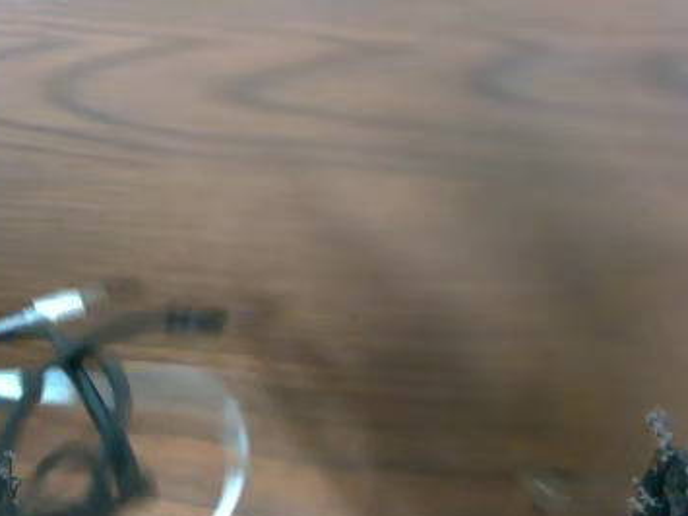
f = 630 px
Depth estimate for the spot at 450,445, please. (in inches) Number only.
9.7
Quick one: depth of the spot at 39,363, in inches? Number only.
10.5
I want to know how far the spot at 206,398 is from the camera. (in inches) Number only.
10.1
Tell me the distance from the viewpoint to the spot at 144,344. (in inches) Number only.
10.7
Find the depth of the spot at 208,257. (in inches) Number only.
11.6
